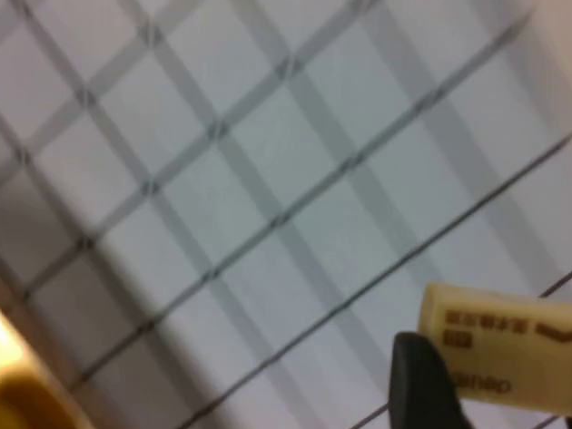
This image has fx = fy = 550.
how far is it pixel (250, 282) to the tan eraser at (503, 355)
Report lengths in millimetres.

The tan eraser at (503, 355) lies at a distance from pixel (250, 282) of about 190 mm.

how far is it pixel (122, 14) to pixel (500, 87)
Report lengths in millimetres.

Pixel (500, 87) lies at a distance from pixel (122, 14) of about 195 mm.

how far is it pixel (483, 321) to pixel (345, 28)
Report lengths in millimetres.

Pixel (345, 28) lies at a distance from pixel (483, 321) of about 200 mm.

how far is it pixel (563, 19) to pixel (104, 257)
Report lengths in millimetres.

Pixel (104, 257) lies at a distance from pixel (563, 19) of about 262 mm.

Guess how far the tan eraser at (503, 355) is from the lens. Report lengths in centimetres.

The tan eraser at (503, 355) has a depth from the camera of 11.6 cm.

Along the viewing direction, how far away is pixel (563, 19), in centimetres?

The z-distance from the camera to pixel (563, 19) is 27.0 cm.

